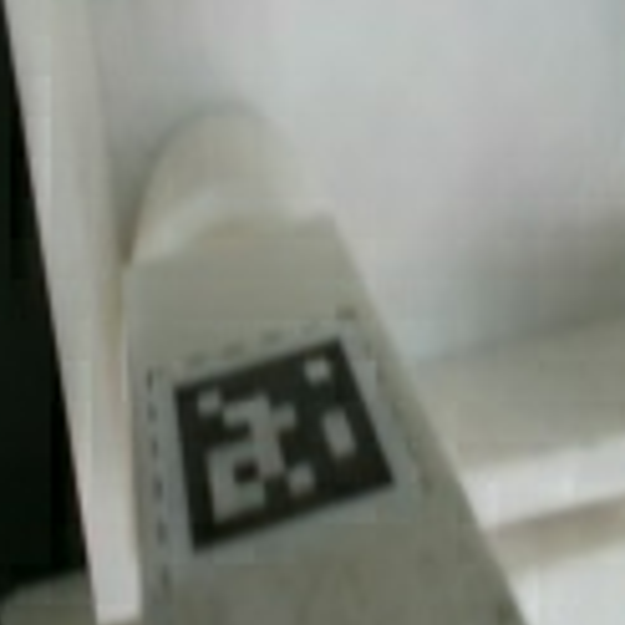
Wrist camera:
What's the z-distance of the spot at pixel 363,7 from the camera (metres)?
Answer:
0.145 metres
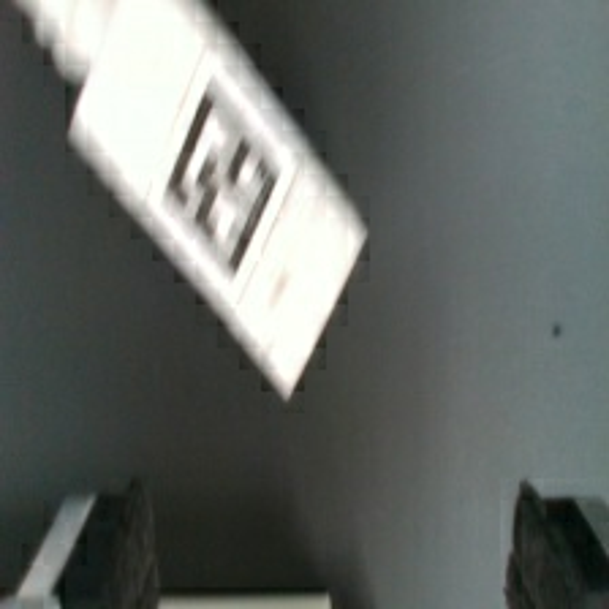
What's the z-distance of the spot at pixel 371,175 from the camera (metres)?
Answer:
0.130 metres
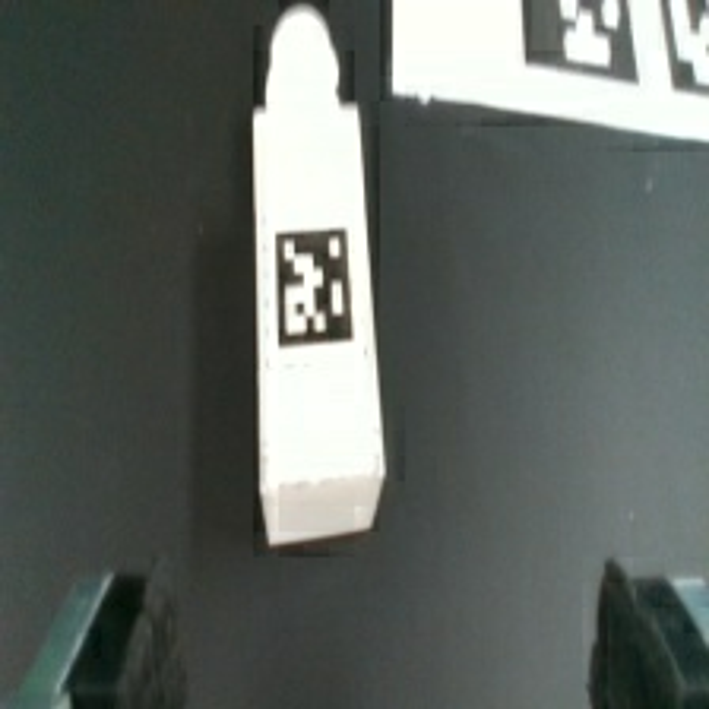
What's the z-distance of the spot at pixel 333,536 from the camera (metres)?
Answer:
0.147 metres
